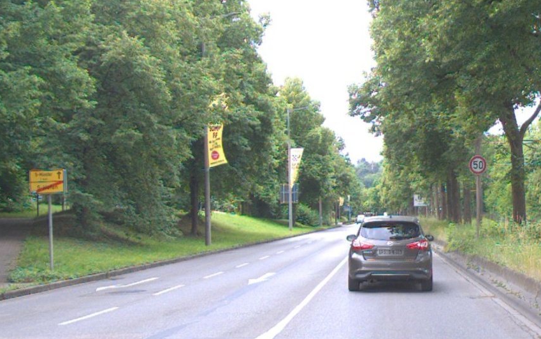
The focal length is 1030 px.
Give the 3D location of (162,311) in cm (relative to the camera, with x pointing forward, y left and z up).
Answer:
(1736, 177, -225)

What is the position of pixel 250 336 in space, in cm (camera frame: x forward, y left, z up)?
(1322, 26, -203)

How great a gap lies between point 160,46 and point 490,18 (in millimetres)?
14495

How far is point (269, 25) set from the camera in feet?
205

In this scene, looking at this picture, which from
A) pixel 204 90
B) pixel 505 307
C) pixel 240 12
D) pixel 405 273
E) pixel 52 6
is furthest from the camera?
pixel 240 12

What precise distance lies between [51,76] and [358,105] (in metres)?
12.3

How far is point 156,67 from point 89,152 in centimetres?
662

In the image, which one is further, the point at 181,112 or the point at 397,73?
the point at 181,112

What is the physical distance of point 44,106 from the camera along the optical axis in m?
30.6

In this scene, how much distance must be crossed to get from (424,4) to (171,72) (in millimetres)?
17352

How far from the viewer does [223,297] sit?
19813 mm

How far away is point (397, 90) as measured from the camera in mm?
34102

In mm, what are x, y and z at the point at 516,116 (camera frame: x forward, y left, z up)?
(36792, -8919, 1866)

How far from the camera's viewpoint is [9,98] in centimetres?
2791

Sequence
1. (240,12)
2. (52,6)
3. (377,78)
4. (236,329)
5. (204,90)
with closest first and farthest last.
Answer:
(236,329)
(52,6)
(377,78)
(204,90)
(240,12)

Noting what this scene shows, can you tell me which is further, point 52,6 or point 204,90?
point 204,90

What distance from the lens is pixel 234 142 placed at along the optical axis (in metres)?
58.2

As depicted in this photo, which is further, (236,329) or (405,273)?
(405,273)

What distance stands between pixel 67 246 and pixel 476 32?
19491 mm

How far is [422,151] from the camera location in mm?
66659

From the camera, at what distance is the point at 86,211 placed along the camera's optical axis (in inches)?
1804

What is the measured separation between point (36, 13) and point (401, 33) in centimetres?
1038

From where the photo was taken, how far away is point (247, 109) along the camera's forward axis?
58648 millimetres
